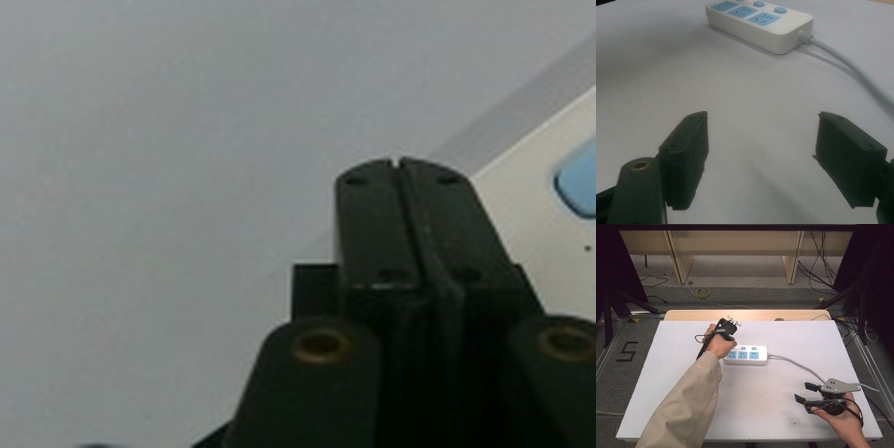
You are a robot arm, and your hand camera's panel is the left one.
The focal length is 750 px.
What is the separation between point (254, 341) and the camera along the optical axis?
18.5cm

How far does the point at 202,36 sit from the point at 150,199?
4.8 centimetres

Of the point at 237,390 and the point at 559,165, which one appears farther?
the point at 237,390

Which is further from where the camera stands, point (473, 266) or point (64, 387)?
point (64, 387)

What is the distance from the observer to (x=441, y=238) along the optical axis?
9.2 cm

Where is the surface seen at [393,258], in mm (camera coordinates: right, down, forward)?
(11, 4, 87)

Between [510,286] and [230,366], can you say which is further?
[230,366]

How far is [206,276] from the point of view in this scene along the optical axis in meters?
0.192

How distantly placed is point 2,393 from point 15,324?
0.057 ft

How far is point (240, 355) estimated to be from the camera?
7.28 inches

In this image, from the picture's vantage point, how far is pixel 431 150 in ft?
0.608

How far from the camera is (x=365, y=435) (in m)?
0.062

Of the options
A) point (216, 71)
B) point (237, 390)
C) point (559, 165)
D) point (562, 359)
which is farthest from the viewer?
point (216, 71)

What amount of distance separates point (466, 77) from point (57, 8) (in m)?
0.124

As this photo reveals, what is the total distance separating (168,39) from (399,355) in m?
0.153

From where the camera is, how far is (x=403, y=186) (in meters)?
0.122

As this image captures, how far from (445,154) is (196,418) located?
0.088 meters

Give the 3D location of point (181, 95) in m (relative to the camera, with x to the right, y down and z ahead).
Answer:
(-0.032, -0.035, 0.206)

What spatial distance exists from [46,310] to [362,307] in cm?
13.9

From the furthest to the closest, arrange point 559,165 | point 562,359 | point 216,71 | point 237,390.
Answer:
point 216,71 > point 237,390 > point 559,165 > point 562,359

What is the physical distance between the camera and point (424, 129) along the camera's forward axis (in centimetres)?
18.7

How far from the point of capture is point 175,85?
0.682 ft

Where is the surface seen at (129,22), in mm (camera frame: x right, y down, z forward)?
(-48, -58, 217)
